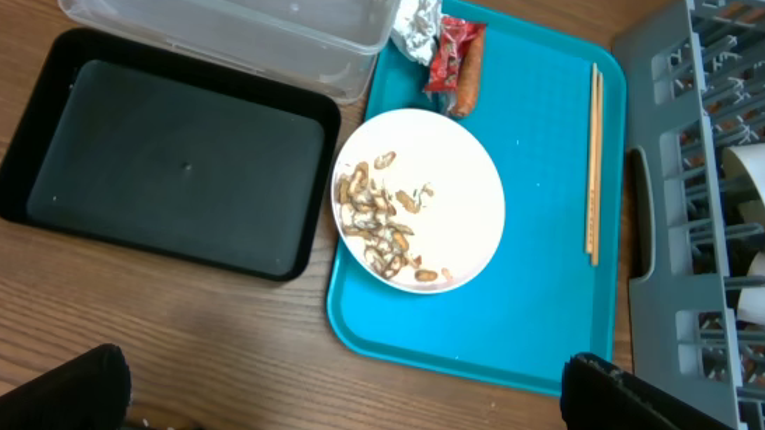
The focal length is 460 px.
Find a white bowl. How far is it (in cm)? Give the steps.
Pixel: (444, 158)
Opposite edges: (352, 135), (483, 267)
Span in the image = √((483 - 352)² + (267 - 135)²) = 186 px
Physical span ≈ 18.5 cm
Distance from the camera = focal length × physical span / span in the image = 460 × 18.5 / 186 = 45.8 cm
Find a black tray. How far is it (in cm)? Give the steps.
Pixel: (170, 153)
Opposite edges: (144, 248), (189, 59)
Span in the image = √((189 - 144)² + (248 - 59)²) = 194 px
Physical span ≈ 18.9 cm
Distance from the camera = focal length × physical span / span in the image = 460 × 18.9 / 194 = 44.8 cm
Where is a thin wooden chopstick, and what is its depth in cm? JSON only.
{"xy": [593, 104], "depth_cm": 54.7}
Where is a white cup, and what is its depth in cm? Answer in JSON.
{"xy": [764, 301], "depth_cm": 43.2}
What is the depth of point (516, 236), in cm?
49.1
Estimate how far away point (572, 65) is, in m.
0.555
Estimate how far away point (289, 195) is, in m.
0.455
